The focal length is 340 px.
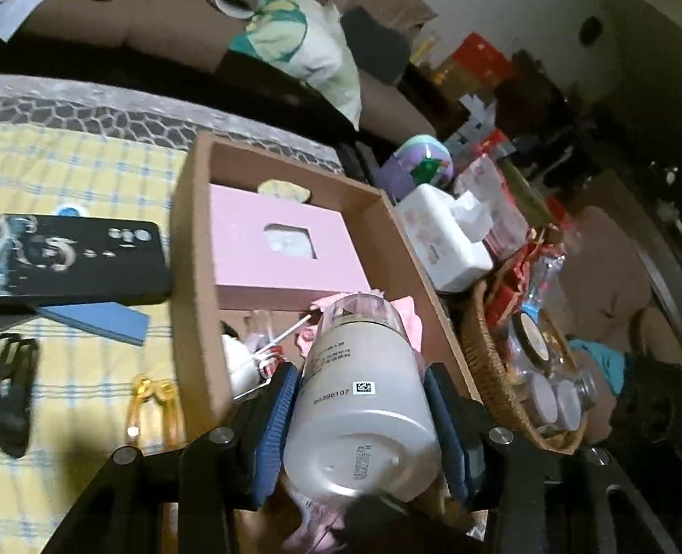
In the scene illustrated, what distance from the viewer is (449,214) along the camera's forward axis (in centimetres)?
51.3

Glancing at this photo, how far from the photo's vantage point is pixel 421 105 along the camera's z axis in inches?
55.57

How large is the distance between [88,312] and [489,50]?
2.281 metres

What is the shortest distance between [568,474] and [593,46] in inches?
136.42

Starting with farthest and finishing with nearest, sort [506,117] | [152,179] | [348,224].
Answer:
[506,117] > [348,224] > [152,179]

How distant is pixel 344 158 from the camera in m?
0.603

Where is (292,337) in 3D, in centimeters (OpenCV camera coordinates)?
(-4.6, 5.6, 30.9)

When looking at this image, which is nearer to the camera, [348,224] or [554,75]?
[348,224]

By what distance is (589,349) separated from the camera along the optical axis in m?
1.072

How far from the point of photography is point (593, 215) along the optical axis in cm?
132.3

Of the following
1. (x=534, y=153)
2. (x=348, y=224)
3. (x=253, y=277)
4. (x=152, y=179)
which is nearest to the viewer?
(x=253, y=277)

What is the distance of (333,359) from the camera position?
0.356ft

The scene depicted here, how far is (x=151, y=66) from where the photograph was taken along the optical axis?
655 millimetres

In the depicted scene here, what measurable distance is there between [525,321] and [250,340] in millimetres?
377

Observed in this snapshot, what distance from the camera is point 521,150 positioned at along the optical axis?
235.1 centimetres

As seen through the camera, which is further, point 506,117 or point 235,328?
point 506,117

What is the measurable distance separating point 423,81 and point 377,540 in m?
1.714

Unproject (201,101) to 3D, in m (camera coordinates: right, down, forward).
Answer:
(-0.399, -0.495, 0.807)

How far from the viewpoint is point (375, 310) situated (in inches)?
5.75

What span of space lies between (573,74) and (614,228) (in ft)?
6.374

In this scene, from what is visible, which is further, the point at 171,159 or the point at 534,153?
the point at 534,153

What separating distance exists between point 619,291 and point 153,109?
185.3 cm

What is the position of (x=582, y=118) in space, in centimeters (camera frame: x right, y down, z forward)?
(221.5, -150.4, 230.3)
